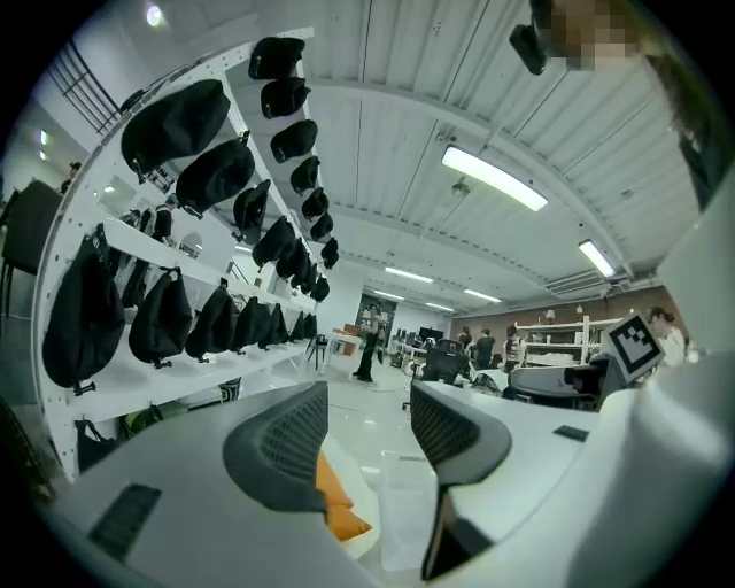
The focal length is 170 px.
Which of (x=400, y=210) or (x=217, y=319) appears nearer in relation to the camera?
(x=217, y=319)

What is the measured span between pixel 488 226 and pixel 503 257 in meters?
1.003

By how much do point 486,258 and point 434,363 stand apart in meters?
2.245

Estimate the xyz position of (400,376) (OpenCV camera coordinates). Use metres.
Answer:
(0.749, 1.933, 4.040)

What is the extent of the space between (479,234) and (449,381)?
91.90 inches

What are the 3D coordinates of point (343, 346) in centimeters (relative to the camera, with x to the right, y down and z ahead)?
(-79.5, 149.6, 521.6)

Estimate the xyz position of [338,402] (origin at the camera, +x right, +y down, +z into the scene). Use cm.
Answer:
(-39.0, 129.6, 194.3)

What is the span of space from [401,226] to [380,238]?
0.811m

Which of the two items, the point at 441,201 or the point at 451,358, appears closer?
the point at 451,358

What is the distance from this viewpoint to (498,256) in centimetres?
286.5

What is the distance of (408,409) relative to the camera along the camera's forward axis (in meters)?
2.150

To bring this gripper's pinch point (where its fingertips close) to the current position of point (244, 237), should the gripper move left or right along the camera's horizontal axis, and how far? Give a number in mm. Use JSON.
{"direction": "left", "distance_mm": 436}

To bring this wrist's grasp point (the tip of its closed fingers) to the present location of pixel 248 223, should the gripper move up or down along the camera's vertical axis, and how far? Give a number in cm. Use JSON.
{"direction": "up", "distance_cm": 32.6}

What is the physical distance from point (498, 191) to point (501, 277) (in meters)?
2.630

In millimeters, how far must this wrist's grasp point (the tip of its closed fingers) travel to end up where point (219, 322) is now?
582

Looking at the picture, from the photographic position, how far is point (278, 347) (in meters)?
1.399

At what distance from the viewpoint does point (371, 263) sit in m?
4.542

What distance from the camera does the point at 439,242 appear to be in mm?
2804

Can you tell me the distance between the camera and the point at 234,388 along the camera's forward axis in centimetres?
94.7

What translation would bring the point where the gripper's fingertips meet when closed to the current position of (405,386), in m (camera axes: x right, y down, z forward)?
(0.721, 1.737, 3.139)

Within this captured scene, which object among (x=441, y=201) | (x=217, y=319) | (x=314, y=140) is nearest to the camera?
(x=217, y=319)

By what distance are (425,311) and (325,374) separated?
3365 millimetres

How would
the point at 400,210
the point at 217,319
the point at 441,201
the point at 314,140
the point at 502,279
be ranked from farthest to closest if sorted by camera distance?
the point at 502,279, the point at 400,210, the point at 441,201, the point at 314,140, the point at 217,319

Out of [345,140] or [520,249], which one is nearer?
[345,140]

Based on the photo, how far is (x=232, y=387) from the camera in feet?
3.053

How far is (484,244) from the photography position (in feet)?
8.857

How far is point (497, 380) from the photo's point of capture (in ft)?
6.476
